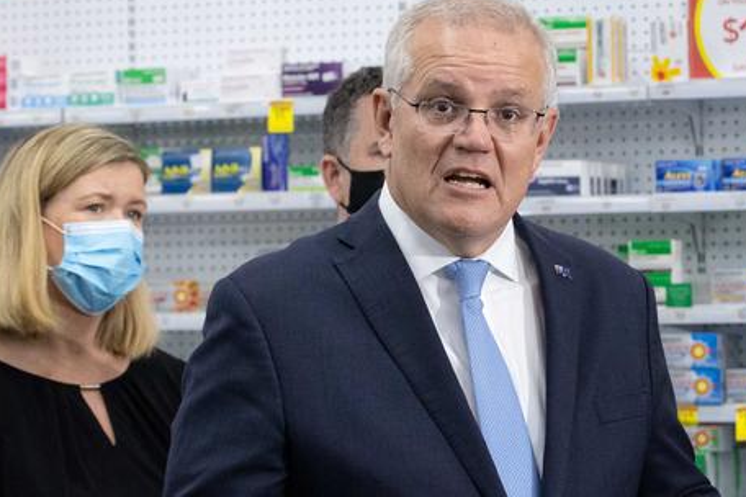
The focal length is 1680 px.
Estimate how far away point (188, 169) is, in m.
6.785
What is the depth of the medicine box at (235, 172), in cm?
670.3
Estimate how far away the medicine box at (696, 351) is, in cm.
612.1
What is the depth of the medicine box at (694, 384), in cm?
609.4
